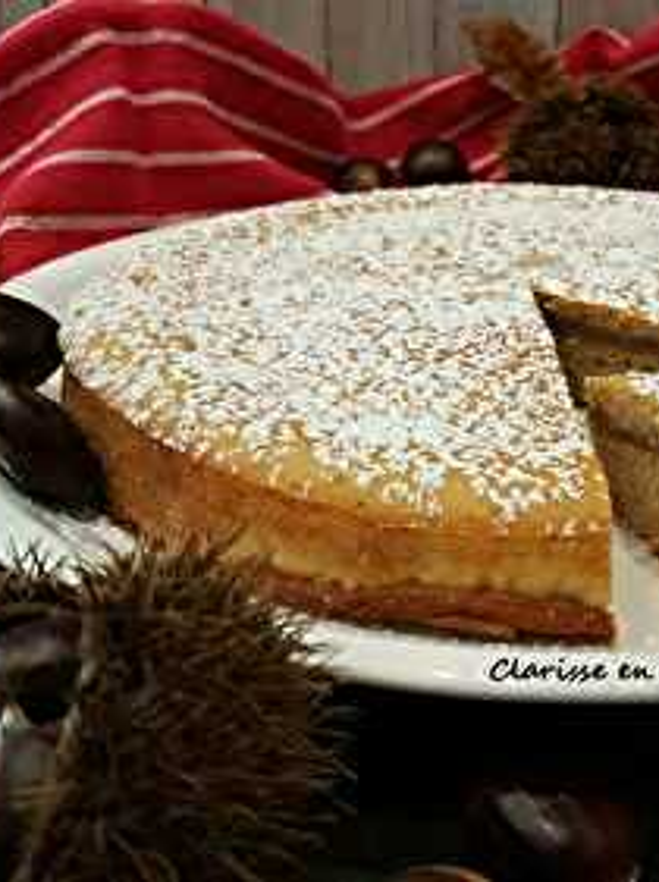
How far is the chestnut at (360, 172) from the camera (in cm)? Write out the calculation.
Opposite edges: (334, 179), (394, 175)
Real span: about 2.3 cm
Span in the image = sqrt((394 - 334)^2 + (179 - 175)^2) = 60 px
Focal length: about 1520 px
Depth = focal length * real span / span in the image = 1520 * 2.3 / 60 = 58.3 cm
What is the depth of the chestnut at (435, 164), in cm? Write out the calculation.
Opposite edges: (397, 170), (470, 166)
Real span: about 2.7 cm
Span in the image = sqrt((470 - 397)^2 + (170 - 166)^2) = 73 px
Depth = focal length * real span / span in the image = 1520 * 2.7 / 73 = 56.2 cm
